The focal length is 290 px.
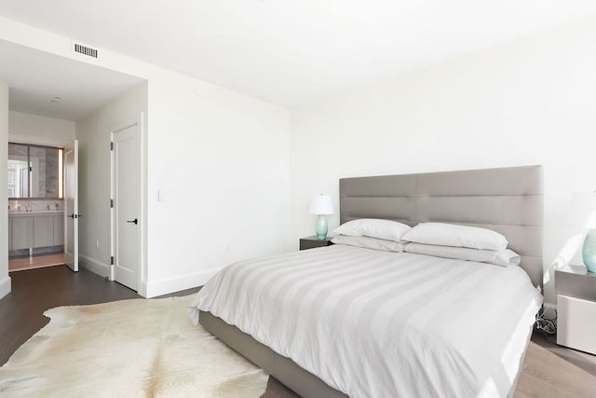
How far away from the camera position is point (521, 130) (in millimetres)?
2746

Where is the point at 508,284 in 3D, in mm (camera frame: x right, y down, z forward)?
(1399, 568, 1941)

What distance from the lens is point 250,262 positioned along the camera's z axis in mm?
2309

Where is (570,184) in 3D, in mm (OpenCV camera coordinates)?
(2331, -128, 2506)

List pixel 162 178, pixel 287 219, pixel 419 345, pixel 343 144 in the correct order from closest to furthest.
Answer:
1. pixel 419 345
2. pixel 162 178
3. pixel 343 144
4. pixel 287 219

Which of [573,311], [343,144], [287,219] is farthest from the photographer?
[287,219]

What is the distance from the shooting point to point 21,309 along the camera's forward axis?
9.92 feet

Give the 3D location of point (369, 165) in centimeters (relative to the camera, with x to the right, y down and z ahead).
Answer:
(95, -45, 391)

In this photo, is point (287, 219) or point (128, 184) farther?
point (287, 219)

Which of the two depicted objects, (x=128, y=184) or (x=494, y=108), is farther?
(x=128, y=184)

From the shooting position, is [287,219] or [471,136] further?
[287,219]

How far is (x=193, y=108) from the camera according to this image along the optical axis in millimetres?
3756

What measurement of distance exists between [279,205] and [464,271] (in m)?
3.13

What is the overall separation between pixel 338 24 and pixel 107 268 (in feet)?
14.3

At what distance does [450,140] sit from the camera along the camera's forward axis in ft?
10.5

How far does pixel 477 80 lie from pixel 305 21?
186cm

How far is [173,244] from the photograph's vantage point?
3594 mm

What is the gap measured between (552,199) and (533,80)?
43.4 inches

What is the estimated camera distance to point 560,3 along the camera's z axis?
7.51ft

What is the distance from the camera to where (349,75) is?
3.65 m

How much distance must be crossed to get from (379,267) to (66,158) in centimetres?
558

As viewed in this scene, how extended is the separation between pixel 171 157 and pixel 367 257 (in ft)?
8.46

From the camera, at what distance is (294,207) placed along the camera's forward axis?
16.2 feet
